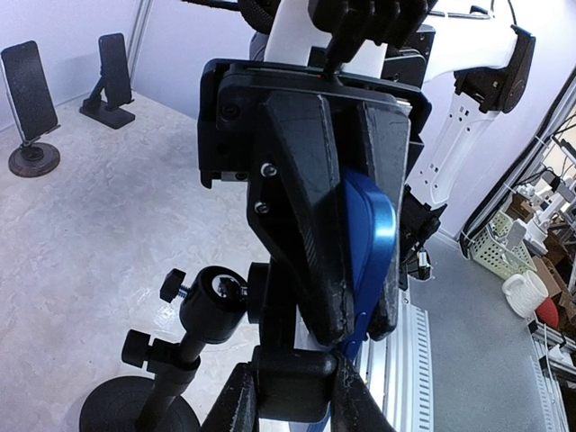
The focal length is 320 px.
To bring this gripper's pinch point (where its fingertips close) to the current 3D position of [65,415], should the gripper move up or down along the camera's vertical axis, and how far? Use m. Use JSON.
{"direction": "down", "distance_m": 0.130}

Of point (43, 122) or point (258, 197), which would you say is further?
point (43, 122)

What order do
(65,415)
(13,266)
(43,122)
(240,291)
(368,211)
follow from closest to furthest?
1. (368,211)
2. (240,291)
3. (65,415)
4. (13,266)
5. (43,122)

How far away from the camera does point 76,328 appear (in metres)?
0.265

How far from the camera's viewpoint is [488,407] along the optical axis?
0.385m

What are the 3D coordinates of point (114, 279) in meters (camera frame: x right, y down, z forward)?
(-0.205, 0.074, 0.331)

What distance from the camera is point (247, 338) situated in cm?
35.1

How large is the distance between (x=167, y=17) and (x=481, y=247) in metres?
0.992

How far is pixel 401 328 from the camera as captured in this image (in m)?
0.457

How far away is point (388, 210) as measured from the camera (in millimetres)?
77

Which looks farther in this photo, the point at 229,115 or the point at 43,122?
the point at 43,122

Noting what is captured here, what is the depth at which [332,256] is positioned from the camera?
85 millimetres

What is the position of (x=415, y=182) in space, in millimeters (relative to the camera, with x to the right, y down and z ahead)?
(207, -56, 491)

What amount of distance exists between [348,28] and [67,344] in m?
0.347

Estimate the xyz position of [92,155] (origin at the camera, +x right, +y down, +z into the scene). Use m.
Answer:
(-0.336, -0.105, 0.466)

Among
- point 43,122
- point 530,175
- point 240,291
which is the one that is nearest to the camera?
point 240,291

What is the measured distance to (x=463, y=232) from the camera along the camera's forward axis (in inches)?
30.12

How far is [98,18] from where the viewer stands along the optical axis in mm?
522

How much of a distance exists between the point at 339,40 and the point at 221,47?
0.692 meters

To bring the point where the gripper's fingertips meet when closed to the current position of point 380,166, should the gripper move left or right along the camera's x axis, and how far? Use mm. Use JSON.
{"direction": "right", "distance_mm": 27}

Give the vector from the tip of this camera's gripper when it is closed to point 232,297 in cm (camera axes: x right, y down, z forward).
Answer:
(-2.7, -1.4, 4.7)

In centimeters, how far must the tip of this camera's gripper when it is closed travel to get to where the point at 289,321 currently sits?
2.0

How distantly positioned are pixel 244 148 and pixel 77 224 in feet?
1.152

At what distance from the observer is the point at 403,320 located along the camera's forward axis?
0.472 metres

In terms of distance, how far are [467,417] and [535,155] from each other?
600mm

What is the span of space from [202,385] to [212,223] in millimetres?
248

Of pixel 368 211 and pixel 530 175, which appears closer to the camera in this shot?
pixel 368 211
